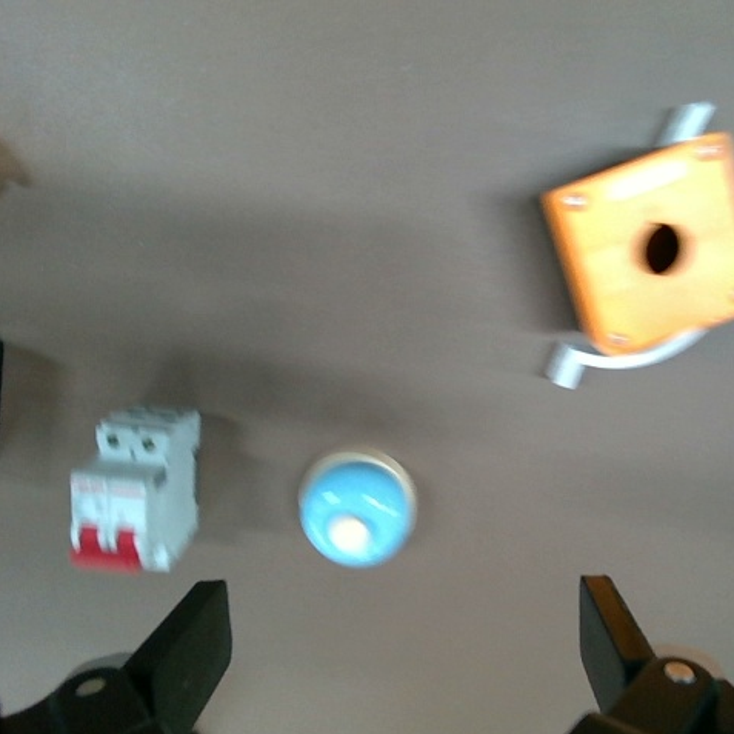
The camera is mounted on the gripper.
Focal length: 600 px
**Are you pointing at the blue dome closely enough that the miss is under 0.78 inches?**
Nope

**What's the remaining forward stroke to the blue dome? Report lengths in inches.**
5.6 inches

